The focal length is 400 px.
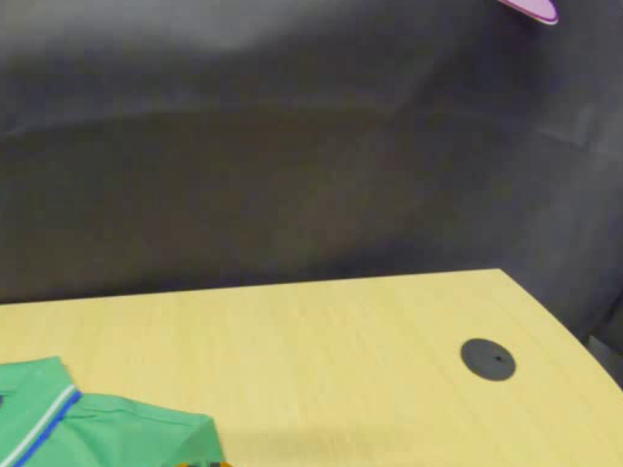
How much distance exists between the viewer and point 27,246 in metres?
0.281

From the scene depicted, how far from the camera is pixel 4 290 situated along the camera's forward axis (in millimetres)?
289

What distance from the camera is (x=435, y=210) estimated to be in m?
0.404

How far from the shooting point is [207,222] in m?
0.333

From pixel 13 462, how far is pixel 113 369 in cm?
11.1

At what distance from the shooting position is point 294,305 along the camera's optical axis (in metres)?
0.344

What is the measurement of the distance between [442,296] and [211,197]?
252mm

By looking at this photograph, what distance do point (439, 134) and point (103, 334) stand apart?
371 millimetres

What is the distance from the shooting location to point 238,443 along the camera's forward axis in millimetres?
195

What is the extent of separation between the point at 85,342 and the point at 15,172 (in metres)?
0.176

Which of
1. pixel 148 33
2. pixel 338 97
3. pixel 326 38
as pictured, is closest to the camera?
pixel 148 33

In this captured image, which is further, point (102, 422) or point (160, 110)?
point (160, 110)

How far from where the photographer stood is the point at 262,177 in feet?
1.079

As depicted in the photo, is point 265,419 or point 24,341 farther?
point 24,341

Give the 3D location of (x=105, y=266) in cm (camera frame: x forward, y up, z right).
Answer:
(31.8, -2.9, -18.7)

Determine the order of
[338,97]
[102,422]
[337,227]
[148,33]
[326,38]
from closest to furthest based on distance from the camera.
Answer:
[102,422] < [148,33] < [326,38] < [338,97] < [337,227]

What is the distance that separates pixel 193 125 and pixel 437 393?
0.293m

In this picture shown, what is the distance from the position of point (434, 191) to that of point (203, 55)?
0.850 ft

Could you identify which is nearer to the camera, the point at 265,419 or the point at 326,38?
the point at 265,419

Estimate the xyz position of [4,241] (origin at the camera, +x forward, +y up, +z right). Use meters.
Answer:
(0.270, 0.005, -0.271)

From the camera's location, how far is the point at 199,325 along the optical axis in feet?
0.984

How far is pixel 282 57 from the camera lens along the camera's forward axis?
0.921 feet

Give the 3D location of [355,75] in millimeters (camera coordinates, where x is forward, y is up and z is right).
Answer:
(306, 153, 46)
